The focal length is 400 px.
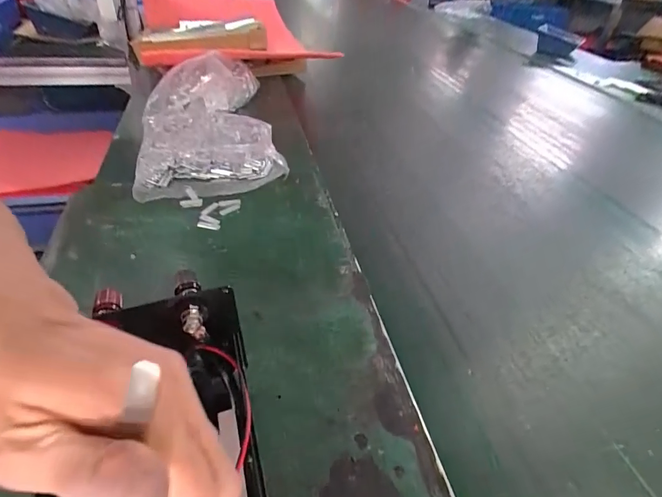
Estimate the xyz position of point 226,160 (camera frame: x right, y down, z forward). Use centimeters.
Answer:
(-12.5, -10.5, 48.5)

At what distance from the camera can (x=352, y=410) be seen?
0.287 m

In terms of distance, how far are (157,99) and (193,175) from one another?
0.166 m

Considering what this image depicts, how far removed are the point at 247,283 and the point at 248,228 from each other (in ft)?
0.283

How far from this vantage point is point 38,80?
2.617 feet

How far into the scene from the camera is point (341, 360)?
0.319 m

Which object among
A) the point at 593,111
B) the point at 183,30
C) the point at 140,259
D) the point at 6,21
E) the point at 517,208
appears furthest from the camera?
the point at 593,111

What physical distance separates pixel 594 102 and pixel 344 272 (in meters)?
1.085

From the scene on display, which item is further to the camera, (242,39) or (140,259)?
(242,39)

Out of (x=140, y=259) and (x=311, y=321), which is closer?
(x=311, y=321)

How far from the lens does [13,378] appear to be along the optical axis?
131mm

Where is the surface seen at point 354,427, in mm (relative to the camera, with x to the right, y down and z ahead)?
(16, 124, 279)

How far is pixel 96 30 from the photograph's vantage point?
0.794 meters

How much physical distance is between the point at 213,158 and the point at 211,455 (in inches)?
15.24

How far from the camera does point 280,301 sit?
36.8 cm

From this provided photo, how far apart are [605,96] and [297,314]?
3.785 ft

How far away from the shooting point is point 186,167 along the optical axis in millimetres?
488

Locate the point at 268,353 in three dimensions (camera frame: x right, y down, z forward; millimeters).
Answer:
(-49, 83, 320)

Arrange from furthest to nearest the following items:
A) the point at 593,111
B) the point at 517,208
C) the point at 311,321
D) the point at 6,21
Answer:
the point at 593,111
the point at 6,21
the point at 517,208
the point at 311,321

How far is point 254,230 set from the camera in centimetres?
44.1

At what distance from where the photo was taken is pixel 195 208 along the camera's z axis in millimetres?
456

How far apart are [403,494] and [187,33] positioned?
74.2cm

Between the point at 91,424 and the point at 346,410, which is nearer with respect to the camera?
the point at 91,424
